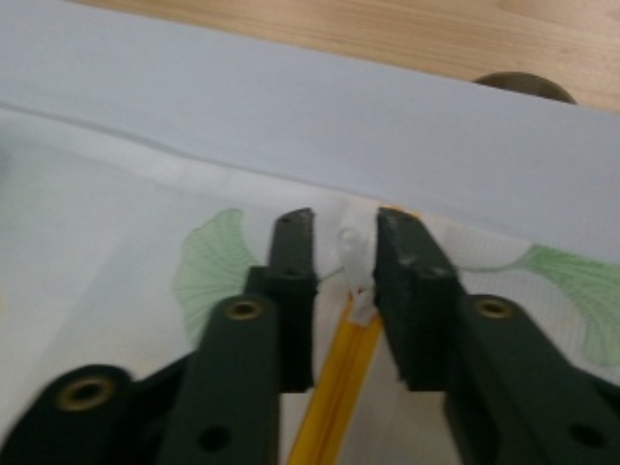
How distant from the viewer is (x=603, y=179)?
0.136m

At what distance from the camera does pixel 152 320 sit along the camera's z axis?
11.6 centimetres

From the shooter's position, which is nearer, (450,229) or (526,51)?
(450,229)

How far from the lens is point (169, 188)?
152 mm

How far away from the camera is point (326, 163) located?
0.153m

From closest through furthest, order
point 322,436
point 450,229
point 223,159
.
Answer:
1. point 322,436
2. point 450,229
3. point 223,159

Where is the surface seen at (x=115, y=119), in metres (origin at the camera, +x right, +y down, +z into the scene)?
(-0.081, -0.047, 0.176)

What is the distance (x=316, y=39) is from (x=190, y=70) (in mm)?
69

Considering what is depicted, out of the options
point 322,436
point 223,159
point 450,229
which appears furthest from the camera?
point 223,159

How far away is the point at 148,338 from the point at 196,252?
2.8 cm

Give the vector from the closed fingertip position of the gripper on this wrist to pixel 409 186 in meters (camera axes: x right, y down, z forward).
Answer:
(0.023, -0.022, 0.033)

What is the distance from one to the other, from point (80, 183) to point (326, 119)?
98 mm

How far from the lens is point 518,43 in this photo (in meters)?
0.190

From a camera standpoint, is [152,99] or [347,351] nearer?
[347,351]

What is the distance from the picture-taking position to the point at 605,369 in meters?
0.090

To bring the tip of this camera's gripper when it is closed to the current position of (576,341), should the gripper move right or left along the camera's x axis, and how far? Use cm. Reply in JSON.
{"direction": "right", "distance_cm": 4.9}

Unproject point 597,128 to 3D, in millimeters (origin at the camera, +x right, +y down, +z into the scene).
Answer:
(100, -36, 143)

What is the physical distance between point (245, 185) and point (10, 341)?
0.082 m

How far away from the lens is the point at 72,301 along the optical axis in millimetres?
128

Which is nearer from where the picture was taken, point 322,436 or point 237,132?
point 322,436

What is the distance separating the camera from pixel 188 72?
0.180 meters

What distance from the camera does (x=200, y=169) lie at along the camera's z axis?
157 millimetres

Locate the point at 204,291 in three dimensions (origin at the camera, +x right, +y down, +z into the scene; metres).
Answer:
(-0.029, 0.016, 0.117)

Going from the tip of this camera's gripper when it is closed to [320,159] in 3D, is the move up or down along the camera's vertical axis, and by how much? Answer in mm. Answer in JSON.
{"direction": "up", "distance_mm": 33}

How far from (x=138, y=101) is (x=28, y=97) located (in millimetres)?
58

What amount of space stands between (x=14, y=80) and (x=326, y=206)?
17.4 cm

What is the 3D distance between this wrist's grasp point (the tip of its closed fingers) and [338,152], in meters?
0.054
